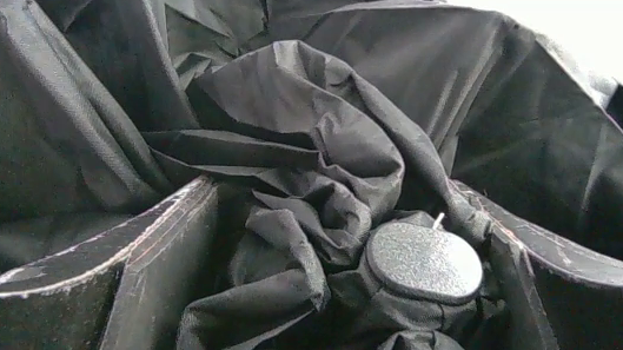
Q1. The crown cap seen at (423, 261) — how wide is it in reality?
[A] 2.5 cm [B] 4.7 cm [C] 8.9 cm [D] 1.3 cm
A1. [A]

